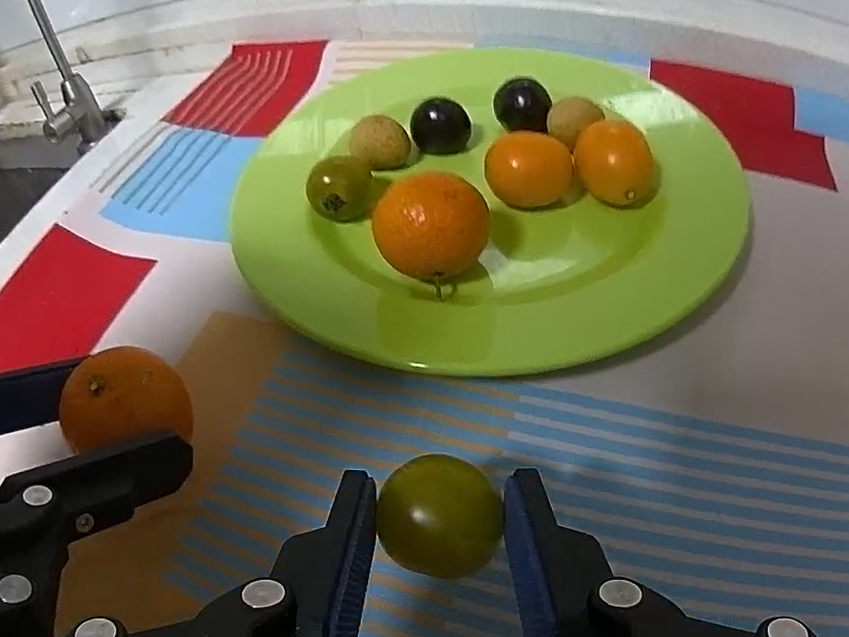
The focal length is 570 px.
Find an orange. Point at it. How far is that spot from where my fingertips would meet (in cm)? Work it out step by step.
Where the fingertips would meet: pixel (444, 489), depth ≈ 12.9 cm
Orange: pixel (525, 166), depth ≈ 21.0 cm
Forward = object depth - fingertip depth = 21.0 - 12.9 = 8.1 cm
Right of the fingertips ≈ 3.2 cm
Down from the fingertips ≈ -10.0 cm
Straight-line distance = √(forward² + right² + down²) = √(8.1² + 3.2² + (-10.0)²) = 13.3 cm
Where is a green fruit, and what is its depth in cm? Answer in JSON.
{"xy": [438, 521], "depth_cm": 11.0}
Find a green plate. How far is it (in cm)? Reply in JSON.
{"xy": [571, 283], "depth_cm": 19.5}
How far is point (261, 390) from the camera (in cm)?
19.1
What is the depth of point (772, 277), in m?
0.20
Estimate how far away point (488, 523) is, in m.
0.11
